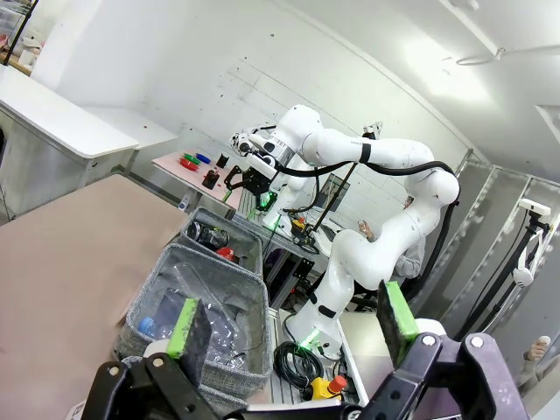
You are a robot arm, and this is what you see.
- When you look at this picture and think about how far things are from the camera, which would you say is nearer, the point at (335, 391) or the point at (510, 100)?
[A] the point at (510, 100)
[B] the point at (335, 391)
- [B]
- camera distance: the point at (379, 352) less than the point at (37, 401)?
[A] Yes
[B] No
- [B]
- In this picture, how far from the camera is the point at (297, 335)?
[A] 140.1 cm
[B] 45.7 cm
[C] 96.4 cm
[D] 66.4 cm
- [C]
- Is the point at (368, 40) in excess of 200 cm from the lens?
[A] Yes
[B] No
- [A]
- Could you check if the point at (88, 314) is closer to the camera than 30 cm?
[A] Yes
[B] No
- [B]
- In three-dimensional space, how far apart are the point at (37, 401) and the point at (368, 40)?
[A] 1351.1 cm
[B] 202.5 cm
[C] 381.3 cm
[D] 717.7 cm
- [C]
